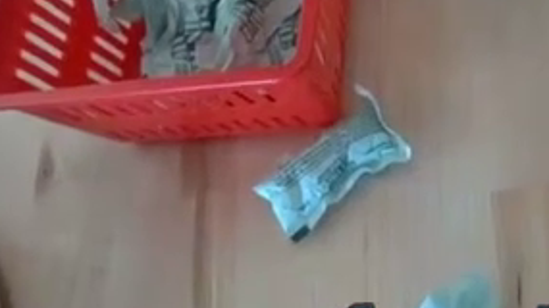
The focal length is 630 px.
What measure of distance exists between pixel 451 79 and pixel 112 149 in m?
0.13

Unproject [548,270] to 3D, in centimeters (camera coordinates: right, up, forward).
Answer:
(7.9, -3.3, 16.9)

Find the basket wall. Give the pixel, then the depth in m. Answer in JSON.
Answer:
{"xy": [164, 101], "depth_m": 0.196}

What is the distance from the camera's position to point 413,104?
209 millimetres

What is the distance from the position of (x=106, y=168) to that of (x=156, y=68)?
4.4 cm

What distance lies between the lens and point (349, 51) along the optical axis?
0.751ft

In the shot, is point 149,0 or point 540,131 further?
point 149,0

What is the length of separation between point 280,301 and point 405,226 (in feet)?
0.15

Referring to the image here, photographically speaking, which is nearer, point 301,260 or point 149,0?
point 301,260

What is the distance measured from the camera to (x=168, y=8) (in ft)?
0.82

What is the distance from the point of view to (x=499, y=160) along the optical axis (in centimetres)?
18.9

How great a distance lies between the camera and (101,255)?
238mm

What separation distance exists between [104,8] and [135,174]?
0.199 feet

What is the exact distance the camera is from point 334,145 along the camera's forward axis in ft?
0.68

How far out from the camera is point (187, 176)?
0.776ft

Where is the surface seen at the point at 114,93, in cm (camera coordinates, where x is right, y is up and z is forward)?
(-4.5, 1.7, 19.6)

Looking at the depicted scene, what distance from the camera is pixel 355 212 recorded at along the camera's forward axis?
0.664ft
